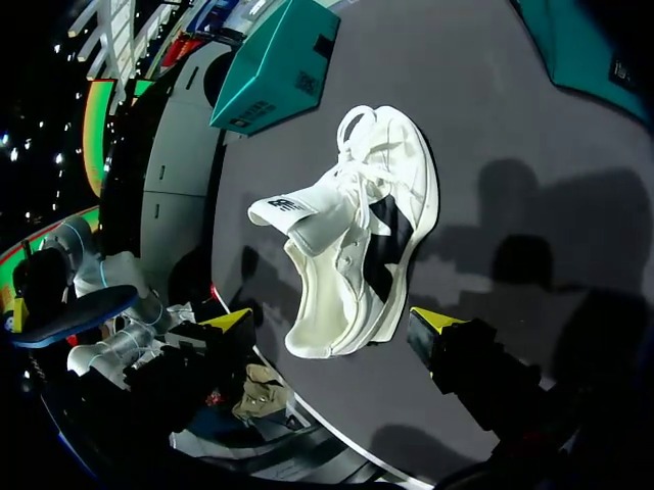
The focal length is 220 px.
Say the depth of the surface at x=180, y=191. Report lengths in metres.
I'd estimate 1.970 m.
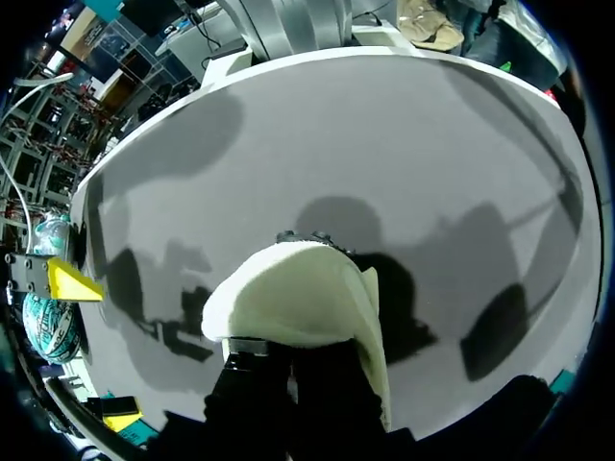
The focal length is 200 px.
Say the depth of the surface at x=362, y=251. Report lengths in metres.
I'd estimate 0.158 m.
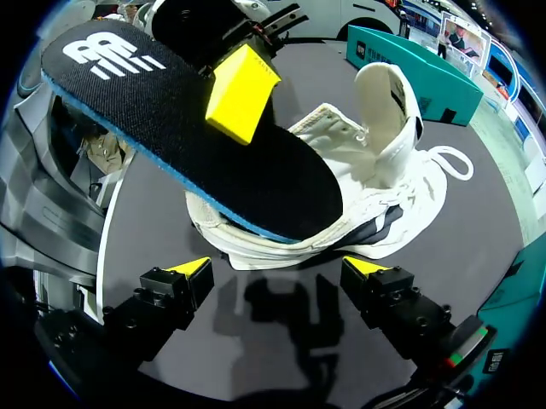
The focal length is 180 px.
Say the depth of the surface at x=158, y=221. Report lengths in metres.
I'd estimate 0.227 m.
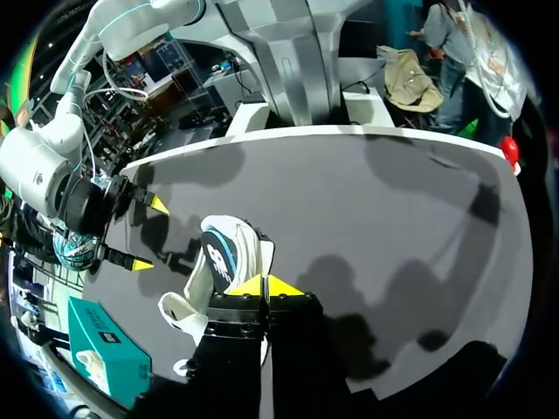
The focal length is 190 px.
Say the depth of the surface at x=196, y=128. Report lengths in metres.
I'd estimate 2.024 m.
